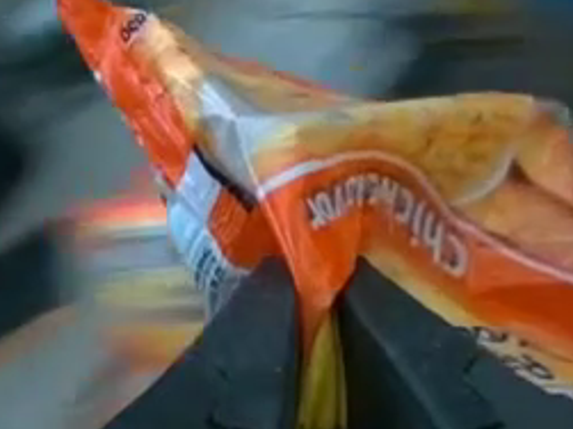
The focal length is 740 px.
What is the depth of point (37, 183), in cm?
250.5
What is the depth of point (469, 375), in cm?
6.9
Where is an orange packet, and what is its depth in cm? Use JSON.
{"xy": [425, 185], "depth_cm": 11.0}
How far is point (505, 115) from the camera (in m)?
0.119
